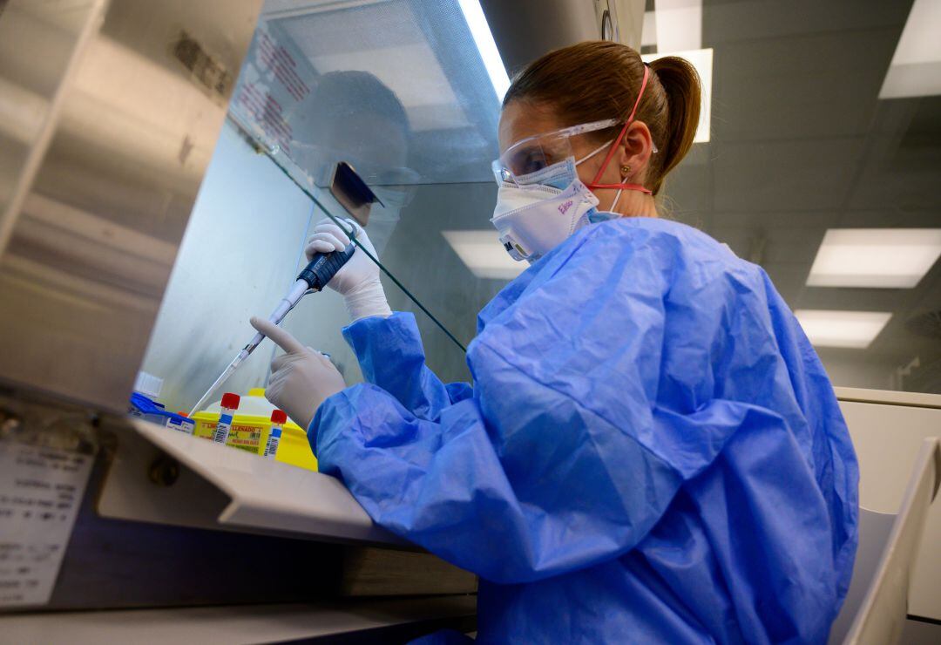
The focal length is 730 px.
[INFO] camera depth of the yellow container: 82 centimeters.
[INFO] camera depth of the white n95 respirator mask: 88 centimeters.
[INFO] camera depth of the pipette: 88 centimeters.
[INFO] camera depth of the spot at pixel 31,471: 41 centimeters.
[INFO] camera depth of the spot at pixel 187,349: 89 centimeters.
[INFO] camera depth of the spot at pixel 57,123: 38 centimeters.
